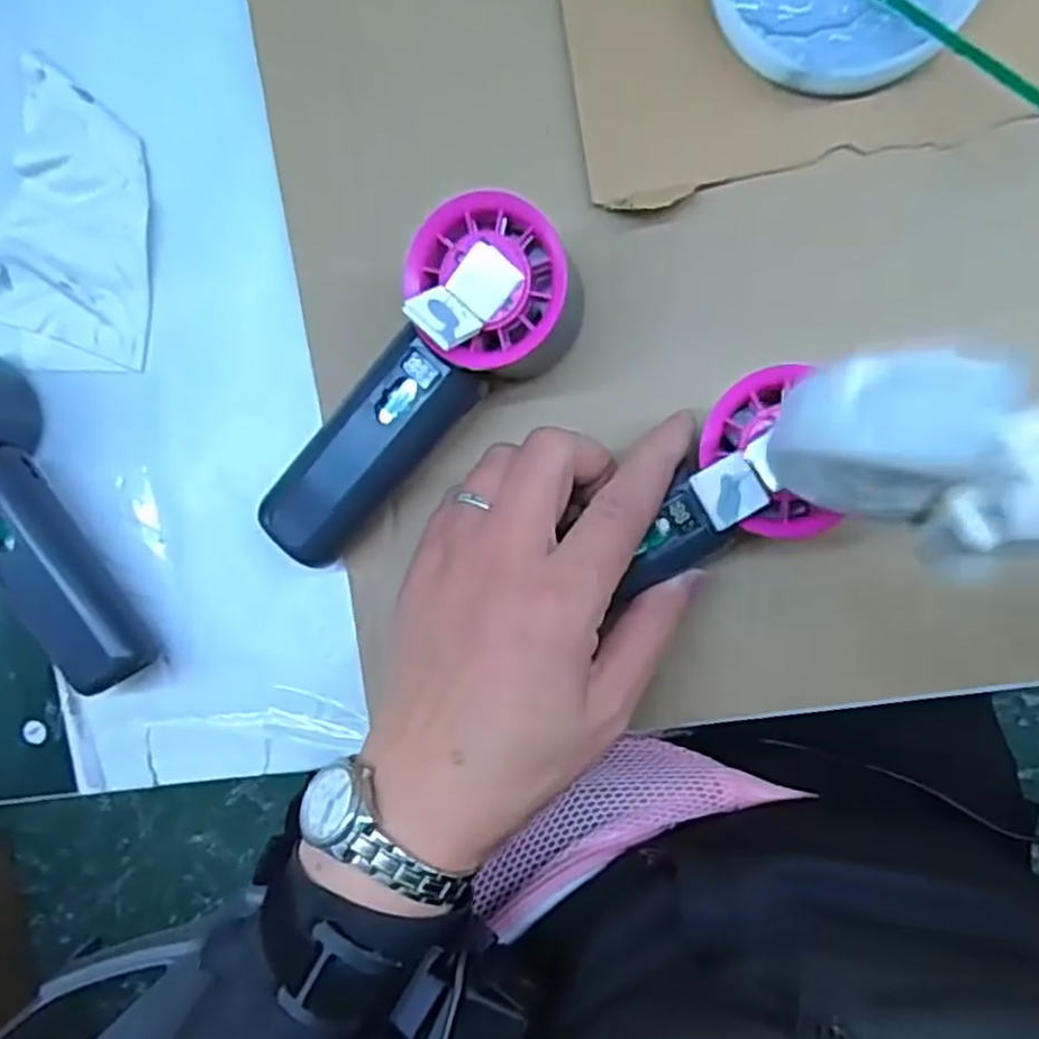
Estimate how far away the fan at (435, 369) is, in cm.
30.5
